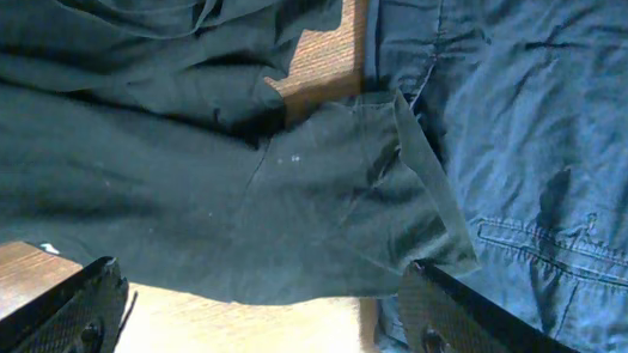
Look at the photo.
Seen in this image, does the gripper lie left or right of the shirt near x=157, y=198?
right
which way do i move the gripper sideways to line up with the navy garment near x=529, y=102?
right
